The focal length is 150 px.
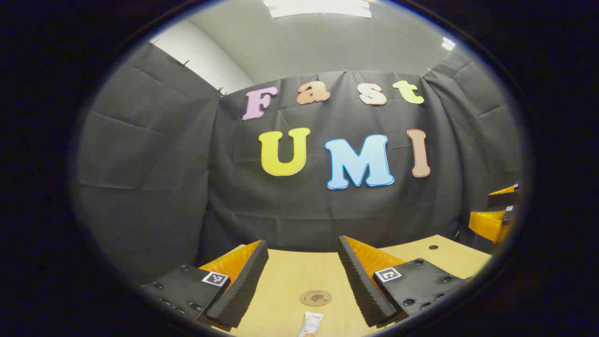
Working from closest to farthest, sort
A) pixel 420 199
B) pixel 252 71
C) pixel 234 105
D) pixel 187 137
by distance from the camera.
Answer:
pixel 420 199 < pixel 187 137 < pixel 234 105 < pixel 252 71

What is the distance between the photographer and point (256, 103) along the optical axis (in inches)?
45.69

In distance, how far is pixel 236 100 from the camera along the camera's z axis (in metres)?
1.231

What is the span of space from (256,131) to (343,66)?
98.67 inches

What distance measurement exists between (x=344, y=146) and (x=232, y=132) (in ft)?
2.908

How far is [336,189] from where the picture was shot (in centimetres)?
87.3

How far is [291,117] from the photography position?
1048mm

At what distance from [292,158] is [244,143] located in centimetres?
41.3

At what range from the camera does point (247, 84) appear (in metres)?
2.398

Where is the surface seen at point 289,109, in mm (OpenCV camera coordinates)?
(-78, -549, 1071)

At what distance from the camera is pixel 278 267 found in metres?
0.539

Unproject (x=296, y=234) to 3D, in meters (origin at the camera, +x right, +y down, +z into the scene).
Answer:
(-0.019, 0.444, 0.859)

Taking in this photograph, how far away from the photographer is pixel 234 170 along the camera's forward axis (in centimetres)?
102.2

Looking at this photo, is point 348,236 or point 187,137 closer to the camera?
point 348,236

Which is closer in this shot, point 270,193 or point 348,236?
point 348,236

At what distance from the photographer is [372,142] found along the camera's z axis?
0.880m

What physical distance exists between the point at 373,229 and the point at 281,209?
1.931ft
